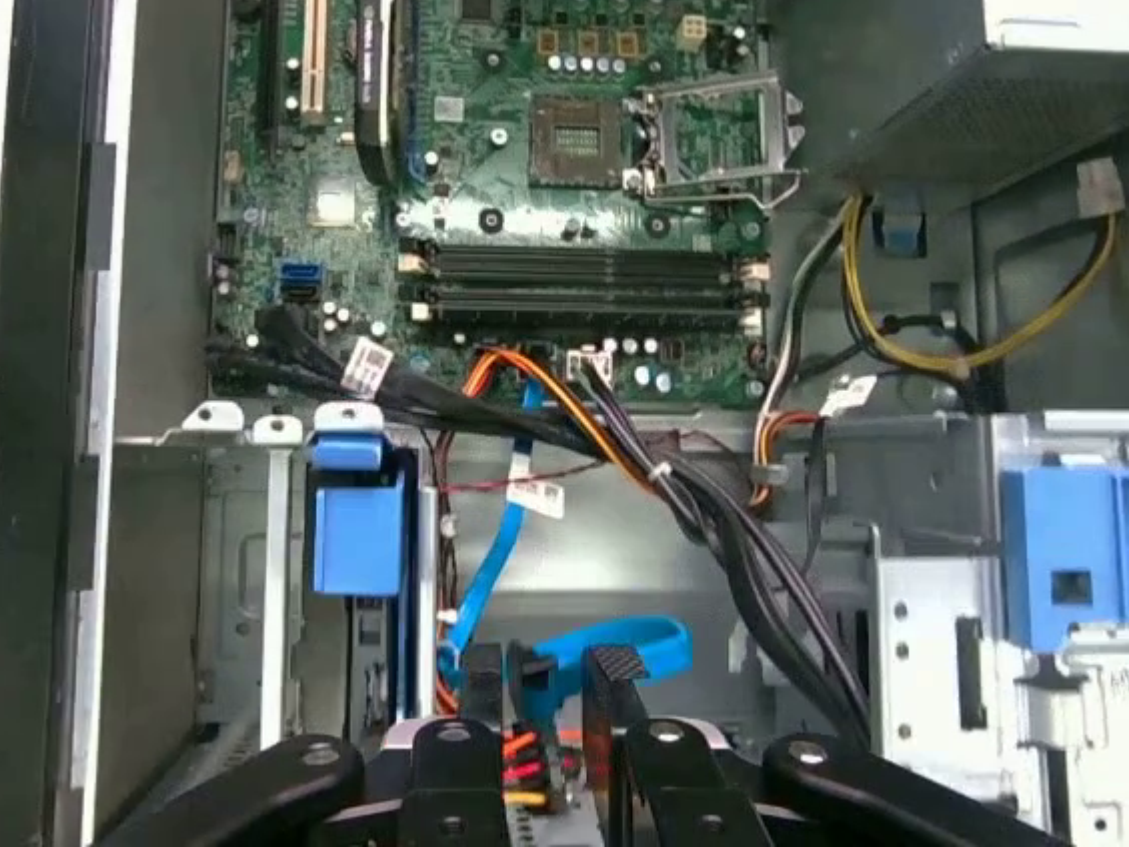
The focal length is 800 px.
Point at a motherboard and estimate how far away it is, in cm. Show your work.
Location: (541, 147)
Opposite edges: (224, 119), (788, 152)
Apparent span = √((788 − 224)² + (152 − 119)²) = 565 px
Real span ≈ 24.7 cm
Depth = focal length × real span / apparent span = 800 × 24.7 / 565 = 35.0 cm
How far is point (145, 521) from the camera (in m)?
0.276
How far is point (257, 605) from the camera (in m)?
0.346
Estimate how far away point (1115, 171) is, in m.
0.288
